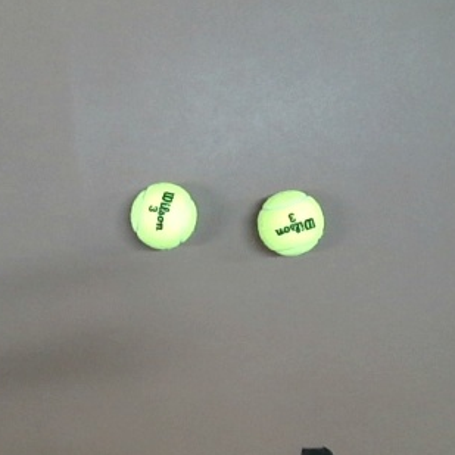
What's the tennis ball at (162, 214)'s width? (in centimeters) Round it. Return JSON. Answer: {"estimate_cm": 7}
